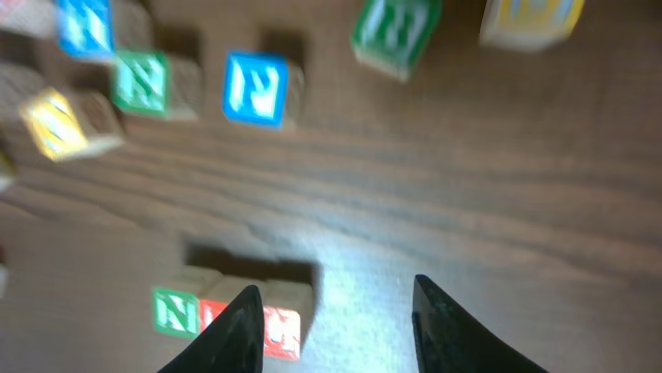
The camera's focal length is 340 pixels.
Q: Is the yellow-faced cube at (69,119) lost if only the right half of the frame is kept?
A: yes
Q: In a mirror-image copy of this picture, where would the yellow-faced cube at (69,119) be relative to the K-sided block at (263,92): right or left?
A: right
